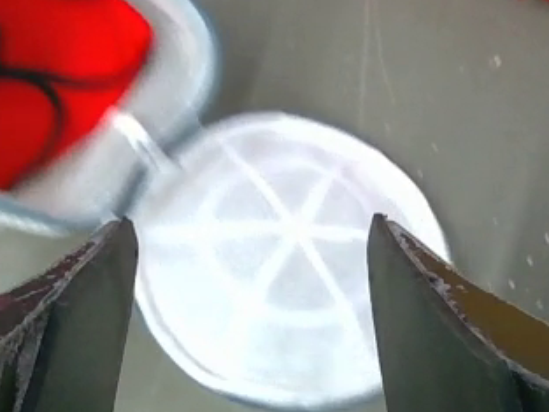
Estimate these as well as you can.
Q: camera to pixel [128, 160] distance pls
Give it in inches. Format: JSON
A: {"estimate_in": 13.3}
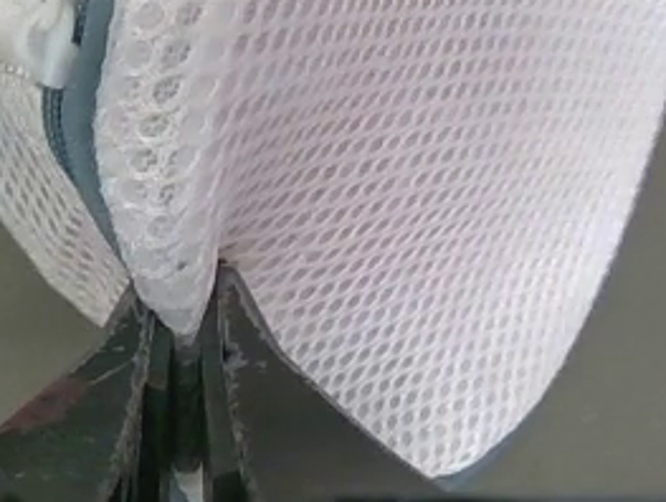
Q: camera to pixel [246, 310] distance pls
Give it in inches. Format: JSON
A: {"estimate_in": 4.9}
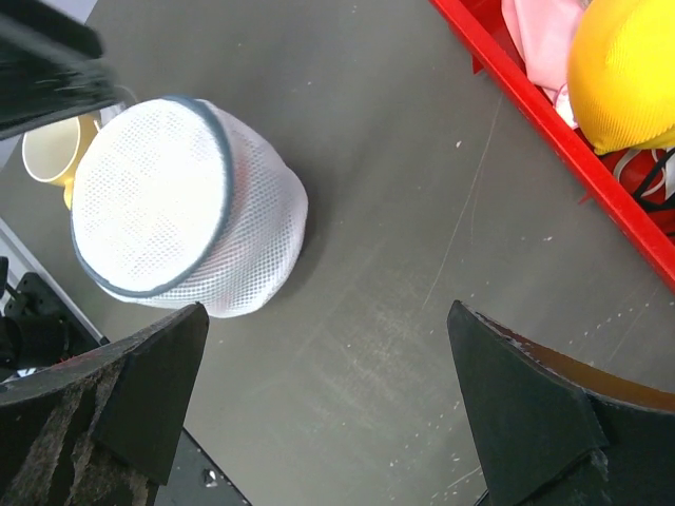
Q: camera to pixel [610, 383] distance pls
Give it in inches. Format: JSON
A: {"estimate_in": 3.2}
